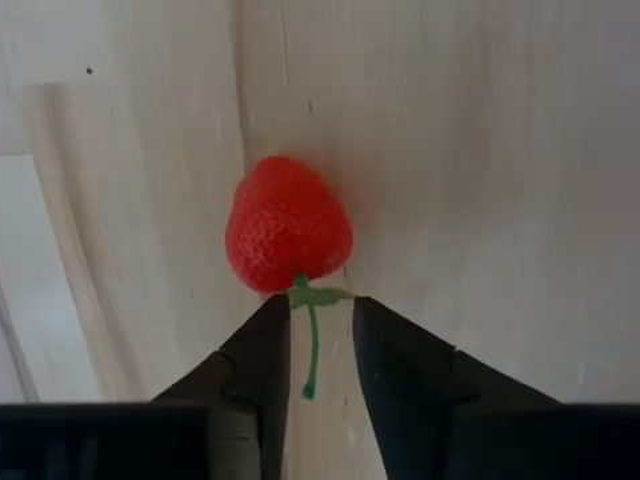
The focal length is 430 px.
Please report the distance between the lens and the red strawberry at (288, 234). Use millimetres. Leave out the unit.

129

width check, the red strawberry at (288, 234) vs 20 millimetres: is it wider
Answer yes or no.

yes

